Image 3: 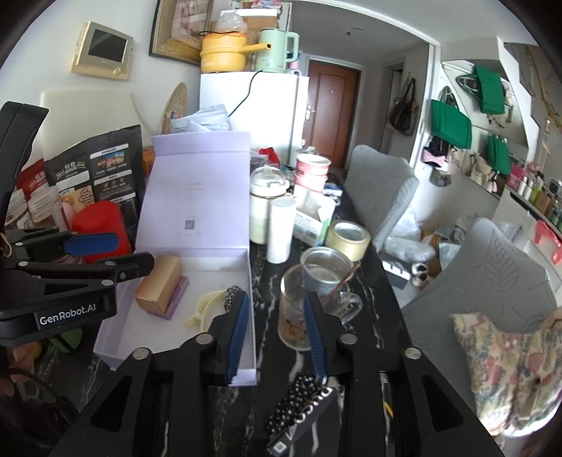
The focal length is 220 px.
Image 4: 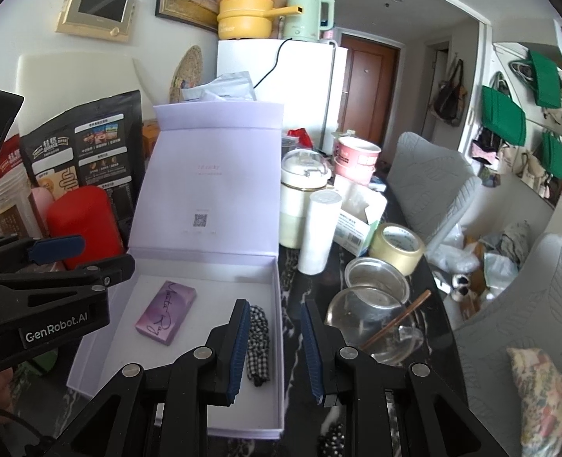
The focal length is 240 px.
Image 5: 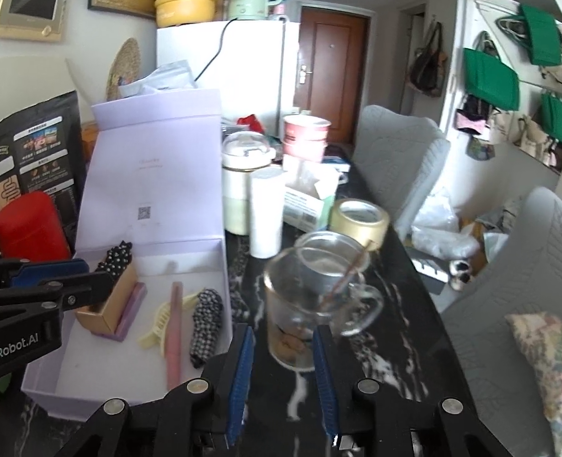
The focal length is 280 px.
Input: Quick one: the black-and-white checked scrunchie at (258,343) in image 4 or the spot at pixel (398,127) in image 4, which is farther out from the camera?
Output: The spot at pixel (398,127) in image 4 is more distant.
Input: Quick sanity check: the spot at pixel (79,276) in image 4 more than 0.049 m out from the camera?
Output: yep
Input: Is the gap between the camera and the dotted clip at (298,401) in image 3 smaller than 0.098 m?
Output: nope
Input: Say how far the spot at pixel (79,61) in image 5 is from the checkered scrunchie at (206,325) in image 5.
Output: It comes to 0.750 m.
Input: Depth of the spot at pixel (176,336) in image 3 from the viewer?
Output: The depth is 0.284 m.
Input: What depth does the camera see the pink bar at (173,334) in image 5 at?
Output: It's roughly 0.268 m from the lens.
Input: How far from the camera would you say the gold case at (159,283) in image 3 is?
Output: Roughly 0.297 m.
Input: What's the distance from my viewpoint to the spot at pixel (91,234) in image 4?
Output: Roughly 0.235 m.
